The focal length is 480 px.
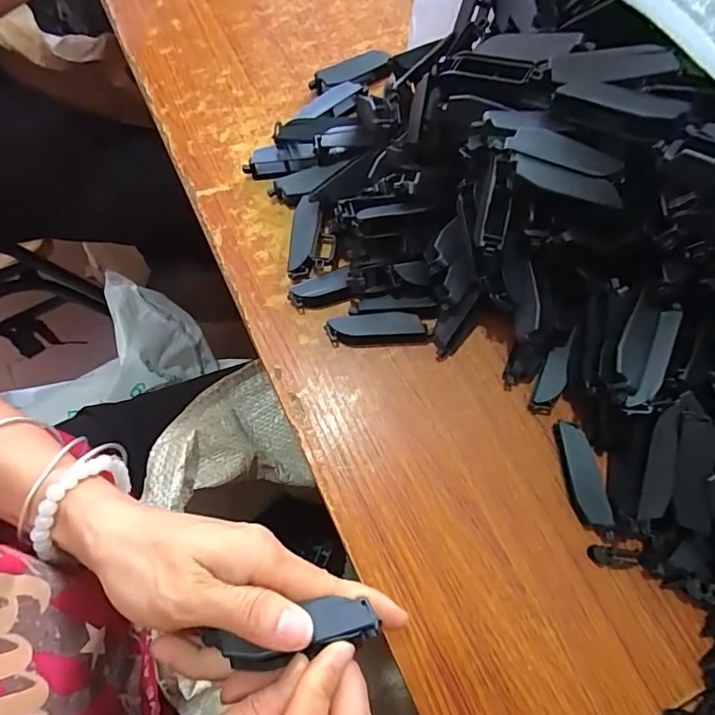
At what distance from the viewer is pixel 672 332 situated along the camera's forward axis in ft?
0.932

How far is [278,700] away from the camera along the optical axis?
0.192 metres

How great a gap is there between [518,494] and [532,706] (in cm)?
12.2

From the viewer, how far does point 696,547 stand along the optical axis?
282 millimetres

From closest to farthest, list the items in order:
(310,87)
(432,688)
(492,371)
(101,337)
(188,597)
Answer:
(188,597) → (432,688) → (492,371) → (310,87) → (101,337)

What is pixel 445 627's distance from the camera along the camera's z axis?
0.983 feet

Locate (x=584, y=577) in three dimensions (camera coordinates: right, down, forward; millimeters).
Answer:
(145, 140, 309)

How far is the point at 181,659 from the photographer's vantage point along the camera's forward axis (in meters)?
0.215

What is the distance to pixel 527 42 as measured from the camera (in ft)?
0.992

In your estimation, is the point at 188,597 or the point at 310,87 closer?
the point at 188,597

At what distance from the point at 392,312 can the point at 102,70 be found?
429mm

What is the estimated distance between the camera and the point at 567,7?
30.6 cm

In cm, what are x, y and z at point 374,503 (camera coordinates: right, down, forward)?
(1.2, 9.7, 32.2)

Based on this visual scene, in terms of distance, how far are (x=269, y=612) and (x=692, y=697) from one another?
27.0cm

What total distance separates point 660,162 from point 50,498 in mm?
355

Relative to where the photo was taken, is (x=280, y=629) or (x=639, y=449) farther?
(x=639, y=449)

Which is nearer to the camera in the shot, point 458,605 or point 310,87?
point 458,605

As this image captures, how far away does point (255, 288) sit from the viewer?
14.49 inches

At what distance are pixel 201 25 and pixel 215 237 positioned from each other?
0.722 feet

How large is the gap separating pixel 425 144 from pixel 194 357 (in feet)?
1.547

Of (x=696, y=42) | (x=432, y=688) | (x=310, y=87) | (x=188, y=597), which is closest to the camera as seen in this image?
(x=188, y=597)

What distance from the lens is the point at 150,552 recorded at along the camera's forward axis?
0.206 metres

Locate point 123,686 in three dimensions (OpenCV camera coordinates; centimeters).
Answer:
(-12.0, 16.9, 24.9)
